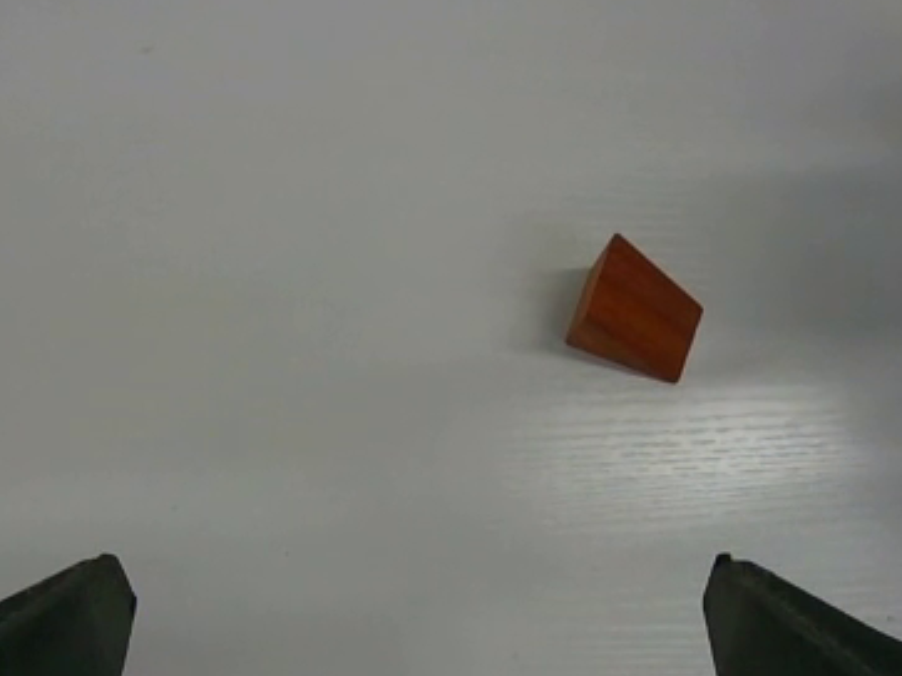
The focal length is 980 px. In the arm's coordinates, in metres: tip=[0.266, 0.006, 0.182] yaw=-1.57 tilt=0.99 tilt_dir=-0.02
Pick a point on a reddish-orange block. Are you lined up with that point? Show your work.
Reddish-orange block: at (637, 319)
Going straight down, the gripper lands at: (419, 580)
Gap right in the picture ≈ 0.071 m
Gap up in the picture ≈ 0.082 m
Picture right, in the arm's axes = (cos(yaw), sin(yaw)) = (cos(-1.57), sin(-1.57)) = (0.001, -1.000)
Picture up, in the arm's axes = (-sin(yaw), cos(yaw)) = (1.000, 0.001)
Move = gap right × picture right + gap up × picture up = 0.071 × (0.001, -1.000) + 0.082 × (1.000, 0.001) = (0.082, -0.071) m
Goal = tip + move = (0.266, 0.006) + (0.082, -0.071) = (0.348, -0.065) m
Distance to move = √(0.082² + (-0.071)²) = 0.108 m
Lined up (within 0.02 m)? 0.108 ≥ 0.02, so no
